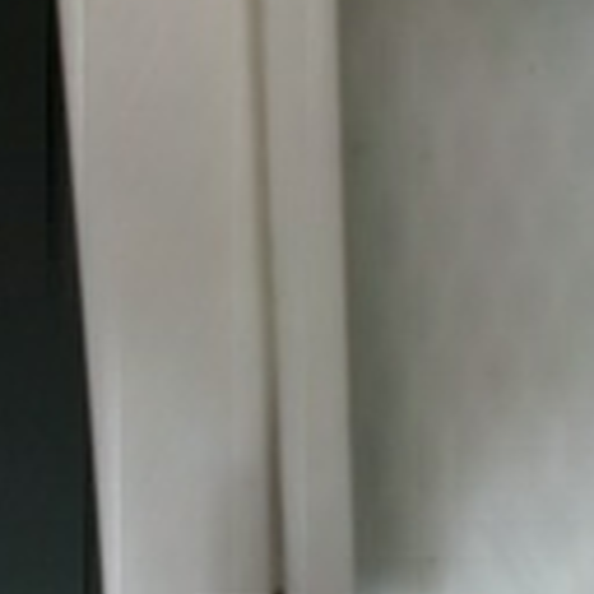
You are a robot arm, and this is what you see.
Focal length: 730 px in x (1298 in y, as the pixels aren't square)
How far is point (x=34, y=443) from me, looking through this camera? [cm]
11.9
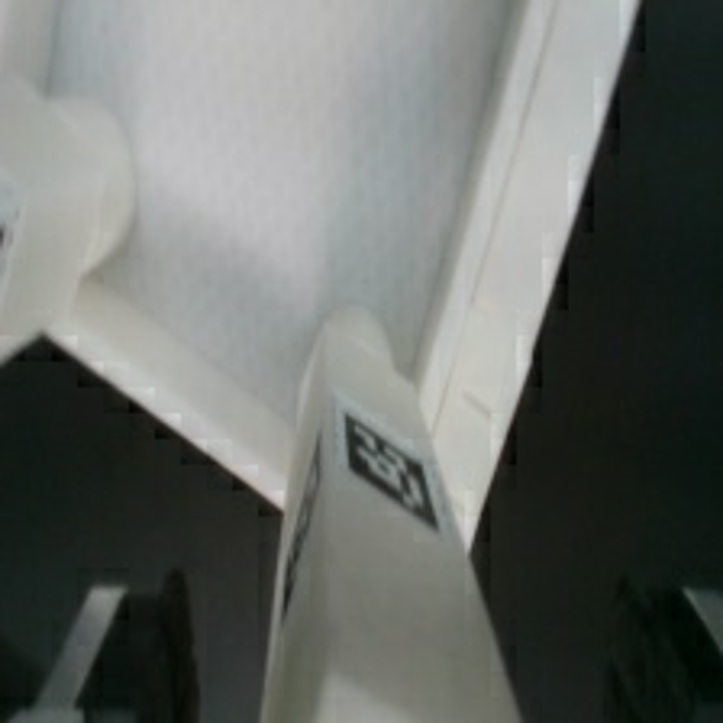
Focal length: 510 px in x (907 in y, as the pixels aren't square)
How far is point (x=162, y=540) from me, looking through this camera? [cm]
21.1
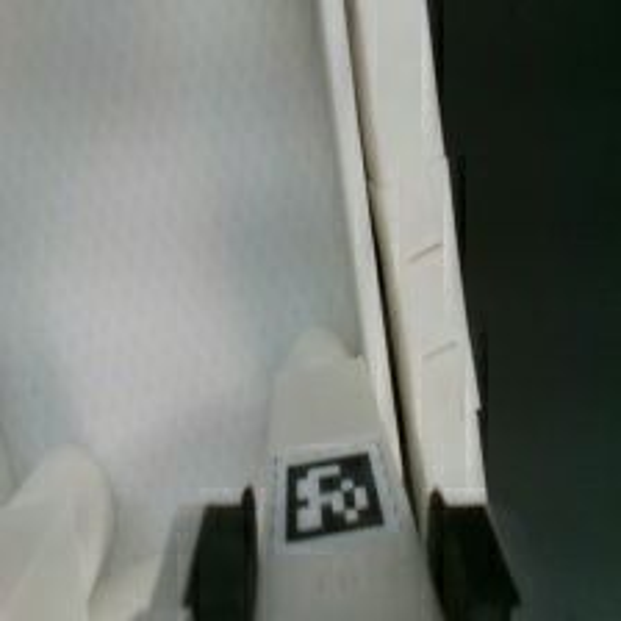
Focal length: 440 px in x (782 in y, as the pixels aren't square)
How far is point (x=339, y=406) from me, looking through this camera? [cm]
10.2
